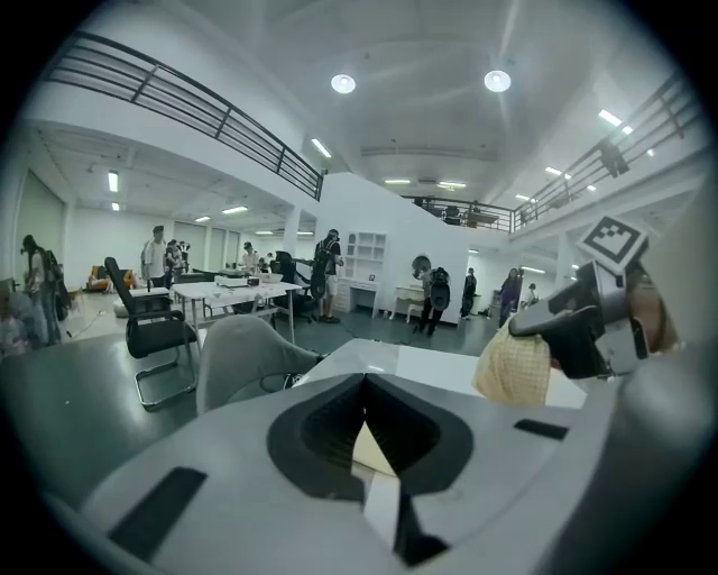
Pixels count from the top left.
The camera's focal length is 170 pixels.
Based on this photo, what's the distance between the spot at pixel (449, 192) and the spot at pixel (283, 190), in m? 7.555
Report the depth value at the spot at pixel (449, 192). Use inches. 279.6
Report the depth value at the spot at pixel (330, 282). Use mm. 3179
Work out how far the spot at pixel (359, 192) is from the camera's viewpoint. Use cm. 406.9
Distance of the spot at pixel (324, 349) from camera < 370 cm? Yes
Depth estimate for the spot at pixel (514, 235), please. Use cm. 378.4
